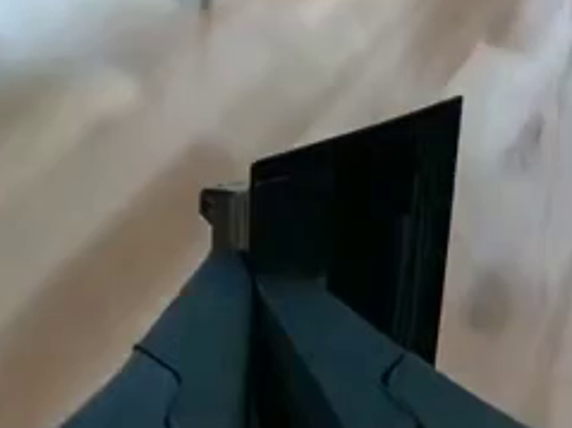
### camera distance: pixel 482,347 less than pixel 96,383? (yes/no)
no

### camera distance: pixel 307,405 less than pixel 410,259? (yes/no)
yes

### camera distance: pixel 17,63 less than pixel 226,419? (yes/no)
no

